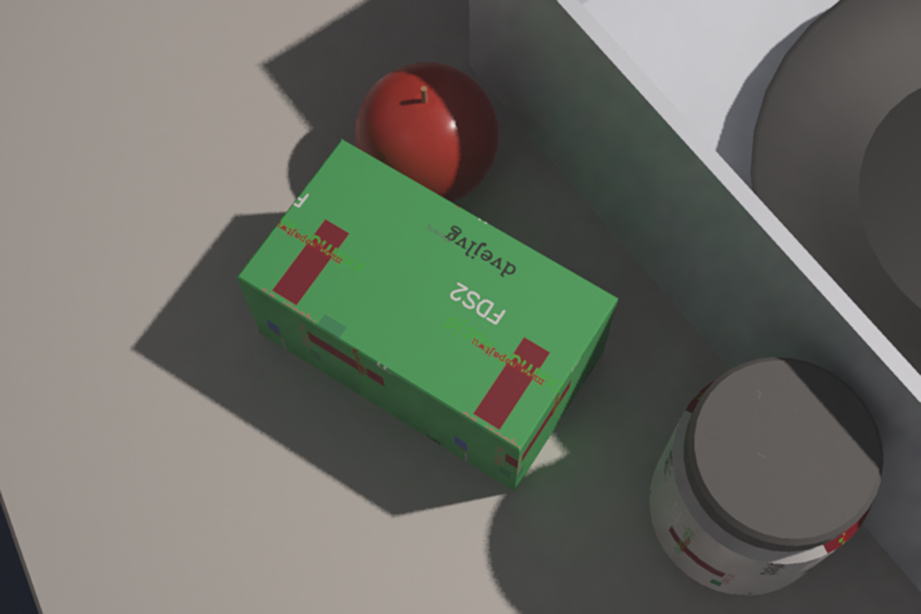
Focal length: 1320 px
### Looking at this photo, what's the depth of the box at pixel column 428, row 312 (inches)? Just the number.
20

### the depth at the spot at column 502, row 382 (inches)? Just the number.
20

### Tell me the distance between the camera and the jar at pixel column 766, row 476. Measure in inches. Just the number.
18

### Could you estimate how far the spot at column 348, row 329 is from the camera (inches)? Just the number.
20

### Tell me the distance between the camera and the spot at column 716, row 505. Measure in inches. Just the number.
18

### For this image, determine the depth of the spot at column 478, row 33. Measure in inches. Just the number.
24

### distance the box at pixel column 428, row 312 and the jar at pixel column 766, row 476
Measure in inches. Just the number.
6

